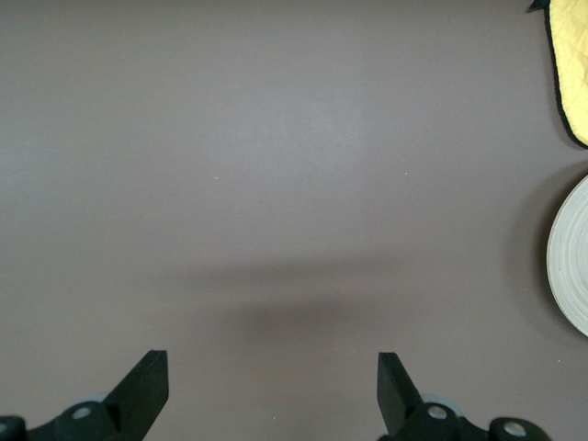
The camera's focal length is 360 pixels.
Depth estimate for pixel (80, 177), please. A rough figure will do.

52 cm

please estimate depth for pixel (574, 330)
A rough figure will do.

55 cm

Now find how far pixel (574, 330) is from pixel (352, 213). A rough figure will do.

39 cm

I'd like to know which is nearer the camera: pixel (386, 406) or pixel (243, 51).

Pixel (386, 406)

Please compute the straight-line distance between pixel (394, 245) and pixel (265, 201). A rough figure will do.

20 cm

